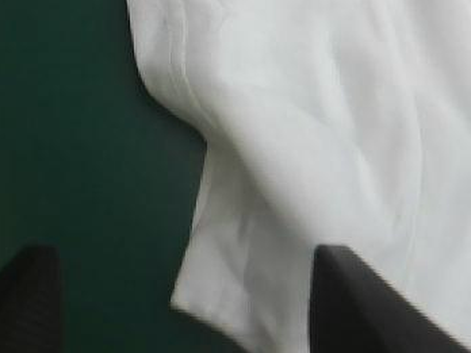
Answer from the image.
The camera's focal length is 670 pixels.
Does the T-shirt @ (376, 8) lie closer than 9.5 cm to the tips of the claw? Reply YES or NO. NO
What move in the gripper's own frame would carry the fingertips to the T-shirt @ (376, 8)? 6.7 cm right, 2.4 cm up and 13.1 cm forward
